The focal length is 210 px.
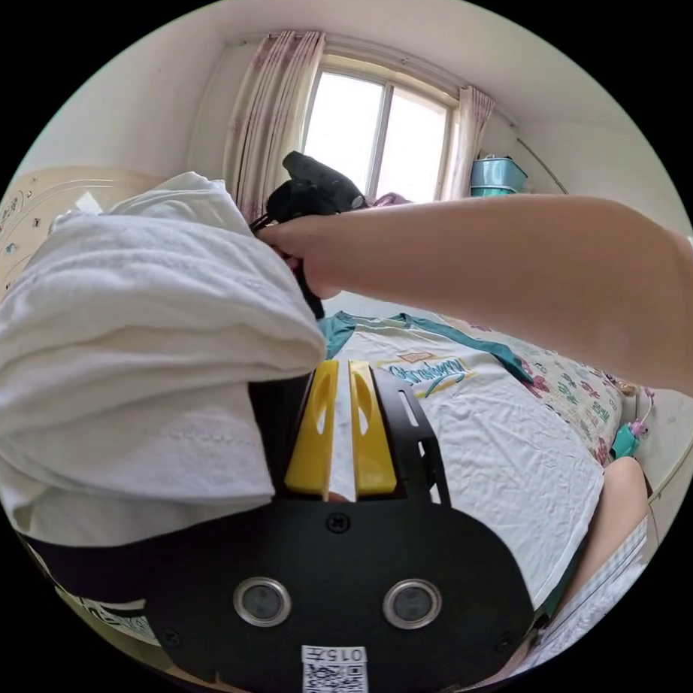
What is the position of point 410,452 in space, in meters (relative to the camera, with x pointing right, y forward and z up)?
(0.023, 0.069, -0.038)

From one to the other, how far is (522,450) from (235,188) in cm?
260.0

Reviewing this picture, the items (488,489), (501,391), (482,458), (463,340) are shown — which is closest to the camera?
(488,489)

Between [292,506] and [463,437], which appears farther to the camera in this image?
[463,437]

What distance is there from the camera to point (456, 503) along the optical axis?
0.756 ft

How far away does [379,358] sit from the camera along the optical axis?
0.528 m

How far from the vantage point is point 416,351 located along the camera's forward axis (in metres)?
0.591

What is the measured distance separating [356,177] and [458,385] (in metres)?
2.580

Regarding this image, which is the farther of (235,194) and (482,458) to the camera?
(235,194)

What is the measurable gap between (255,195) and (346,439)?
231.5cm

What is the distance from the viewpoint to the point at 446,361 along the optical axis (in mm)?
561

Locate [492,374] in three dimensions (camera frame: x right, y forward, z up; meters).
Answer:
(0.434, 0.536, -0.078)

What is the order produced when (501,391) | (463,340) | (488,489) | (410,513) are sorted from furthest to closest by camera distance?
(463,340) > (501,391) > (488,489) > (410,513)

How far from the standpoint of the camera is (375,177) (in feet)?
6.665

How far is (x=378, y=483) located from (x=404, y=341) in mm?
595

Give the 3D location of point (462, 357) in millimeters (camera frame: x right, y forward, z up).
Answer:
(357, 594, -30)

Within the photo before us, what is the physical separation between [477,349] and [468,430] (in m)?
0.403

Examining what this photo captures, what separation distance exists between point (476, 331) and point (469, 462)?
0.763 meters

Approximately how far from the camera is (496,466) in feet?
0.934

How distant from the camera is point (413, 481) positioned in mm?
59

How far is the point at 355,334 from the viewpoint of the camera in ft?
2.029

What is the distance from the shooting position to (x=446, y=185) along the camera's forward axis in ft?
6.957

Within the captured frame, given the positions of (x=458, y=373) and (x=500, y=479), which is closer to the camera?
(x=500, y=479)
